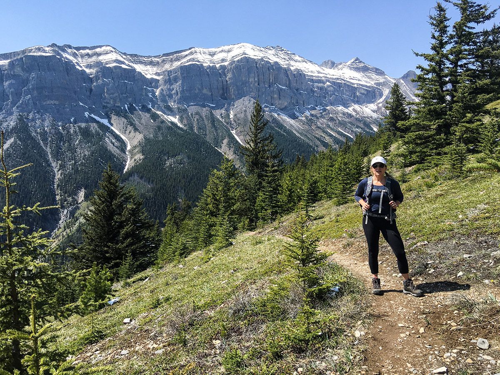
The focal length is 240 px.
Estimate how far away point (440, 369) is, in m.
3.518
